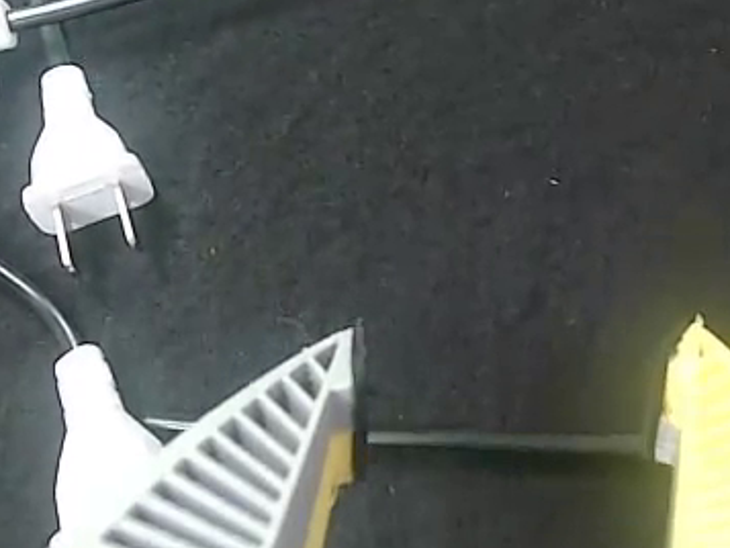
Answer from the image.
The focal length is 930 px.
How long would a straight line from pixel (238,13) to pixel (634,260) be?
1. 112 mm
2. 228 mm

1.

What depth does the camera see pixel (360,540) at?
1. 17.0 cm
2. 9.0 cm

1.

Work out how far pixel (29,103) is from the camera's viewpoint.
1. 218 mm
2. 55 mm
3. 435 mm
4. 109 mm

1.

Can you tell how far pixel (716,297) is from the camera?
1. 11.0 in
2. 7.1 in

2.

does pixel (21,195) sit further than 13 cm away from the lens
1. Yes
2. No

1.

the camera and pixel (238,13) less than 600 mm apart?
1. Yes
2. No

1.

